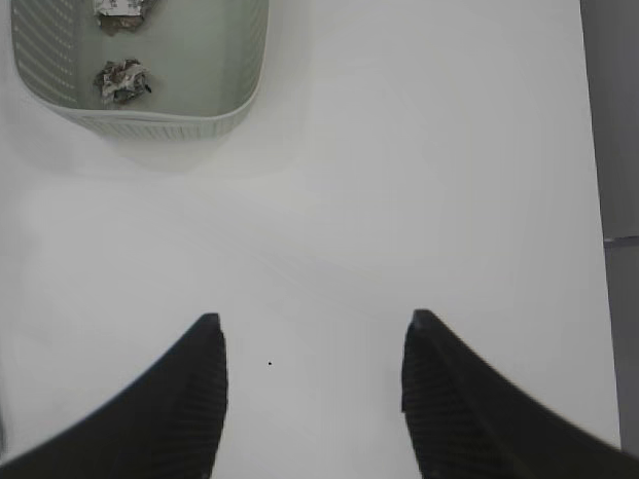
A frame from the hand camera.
Q: Work out how far point (628, 376) is from the camera's viewpoint. (Unit: cm) Roughly is fine.
A: around 61 cm
Q: Say the depth of point (186, 344). (Unit: cm) Roughly is fine.
A: around 10 cm
Q: Point (357, 374) to point (317, 89), how far (cm)? Roughly is fine.
A: around 24 cm
Q: Looking at this photo, what's the depth of point (175, 22) (cm)? Roughly is fine.
A: around 41 cm
